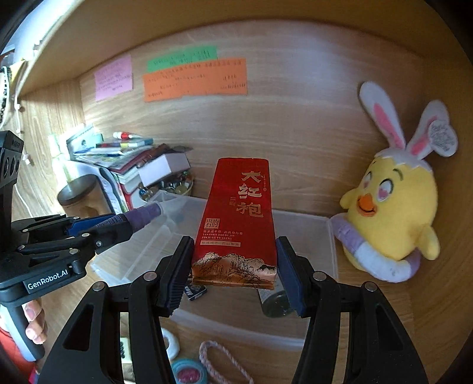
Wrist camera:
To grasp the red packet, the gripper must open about 5.2 cm.
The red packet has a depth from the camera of 11.7 cm.
